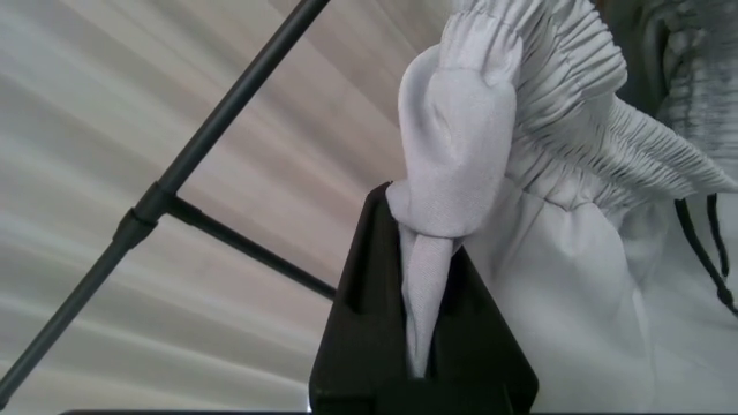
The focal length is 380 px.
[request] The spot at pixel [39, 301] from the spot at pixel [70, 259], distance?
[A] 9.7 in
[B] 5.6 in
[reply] B
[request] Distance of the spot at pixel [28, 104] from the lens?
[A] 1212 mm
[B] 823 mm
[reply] B
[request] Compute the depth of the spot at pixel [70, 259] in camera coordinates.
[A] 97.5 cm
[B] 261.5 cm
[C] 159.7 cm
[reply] A
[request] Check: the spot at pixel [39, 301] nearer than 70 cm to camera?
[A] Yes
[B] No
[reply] B
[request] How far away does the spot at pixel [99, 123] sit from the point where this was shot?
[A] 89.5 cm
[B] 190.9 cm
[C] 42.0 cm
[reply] A
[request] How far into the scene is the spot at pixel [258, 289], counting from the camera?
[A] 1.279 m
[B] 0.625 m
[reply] A
